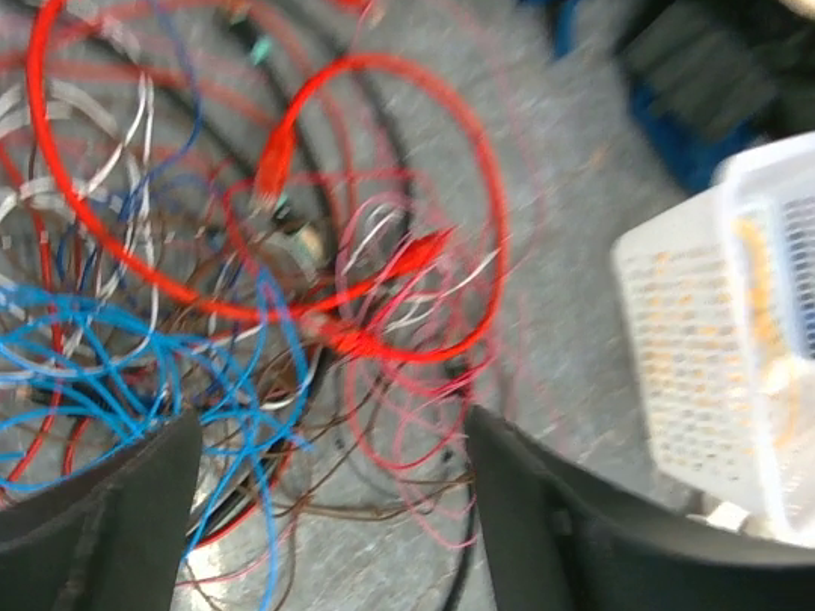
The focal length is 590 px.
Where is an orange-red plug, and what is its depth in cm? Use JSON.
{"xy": [279, 148], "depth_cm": 28.6}
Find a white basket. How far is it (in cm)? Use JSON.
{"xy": [716, 273], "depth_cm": 36.7}
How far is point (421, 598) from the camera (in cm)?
35.4
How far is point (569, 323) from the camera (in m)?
0.430
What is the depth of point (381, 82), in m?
0.344
